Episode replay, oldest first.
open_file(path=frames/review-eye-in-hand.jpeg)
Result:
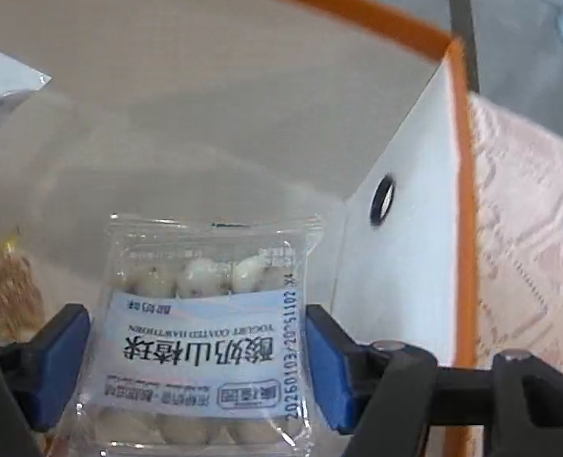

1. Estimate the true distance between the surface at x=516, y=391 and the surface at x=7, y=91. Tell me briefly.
Around 0.146 m, point to point.
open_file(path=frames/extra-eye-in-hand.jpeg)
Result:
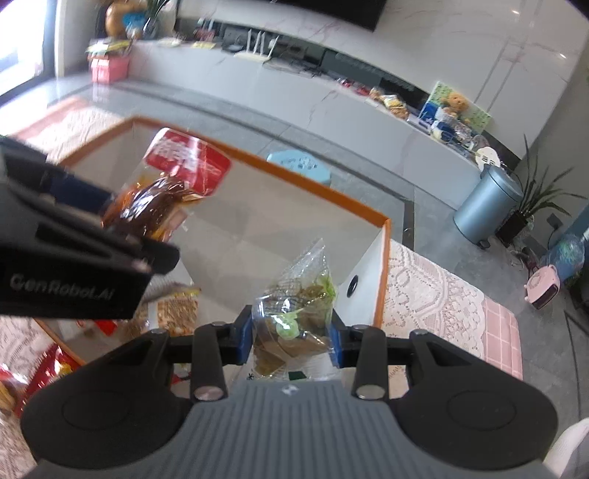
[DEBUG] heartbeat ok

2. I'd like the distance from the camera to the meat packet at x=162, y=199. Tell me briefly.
0.139 m, roughly.
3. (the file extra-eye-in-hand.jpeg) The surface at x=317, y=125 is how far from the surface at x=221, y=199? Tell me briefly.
About 1.332 m apart.
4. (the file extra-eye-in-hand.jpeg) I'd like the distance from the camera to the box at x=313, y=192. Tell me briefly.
Roughly 0.237 m from the viewpoint.
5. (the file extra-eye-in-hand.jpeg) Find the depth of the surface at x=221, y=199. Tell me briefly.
0.270 m.
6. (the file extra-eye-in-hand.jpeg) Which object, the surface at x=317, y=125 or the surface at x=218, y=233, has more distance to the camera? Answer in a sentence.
The surface at x=317, y=125, it's more distant.
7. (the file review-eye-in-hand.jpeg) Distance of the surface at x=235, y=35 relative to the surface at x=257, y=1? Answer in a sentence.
It comes to 0.019 m.
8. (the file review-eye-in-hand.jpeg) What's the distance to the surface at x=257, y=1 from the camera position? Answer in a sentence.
It's 0.203 m away.
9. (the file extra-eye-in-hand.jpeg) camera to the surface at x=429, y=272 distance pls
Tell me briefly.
0.383 m, roughly.
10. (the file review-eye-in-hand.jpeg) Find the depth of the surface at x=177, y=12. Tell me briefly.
About 0.211 m.
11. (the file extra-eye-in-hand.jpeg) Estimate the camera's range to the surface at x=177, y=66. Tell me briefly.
Approximately 1.371 m.
